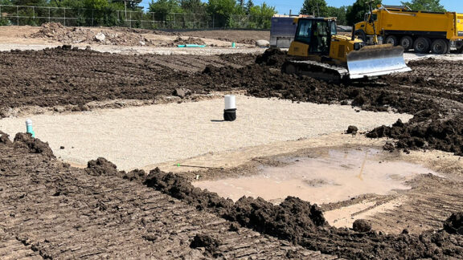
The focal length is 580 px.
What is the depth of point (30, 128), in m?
12.00
